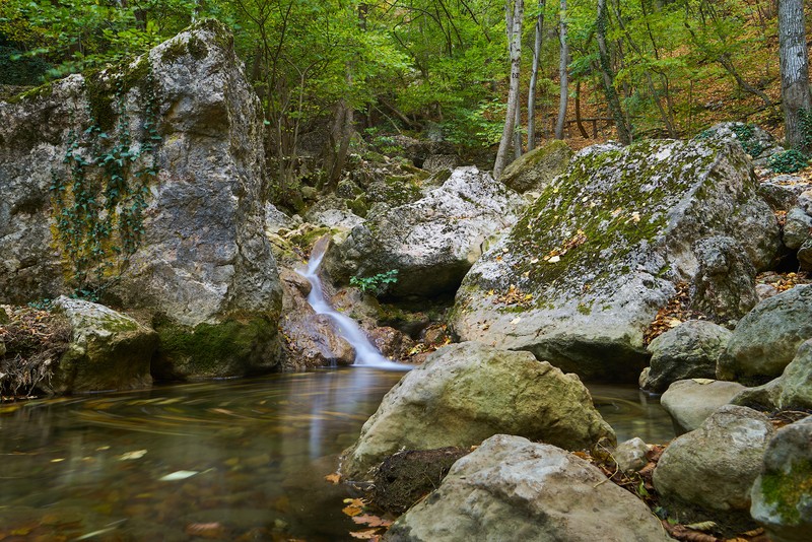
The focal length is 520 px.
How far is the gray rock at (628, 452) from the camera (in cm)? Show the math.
Opposite edges: (614, 461), (650, 447)
Real span ≈ 18.7 cm
Span in the image = sqrt((650 - 614)^2 + (461 - 447)^2) = 39 px
Depth = focal length * real span / span in the image = 520 * 18.7 / 39 = 249.3 cm
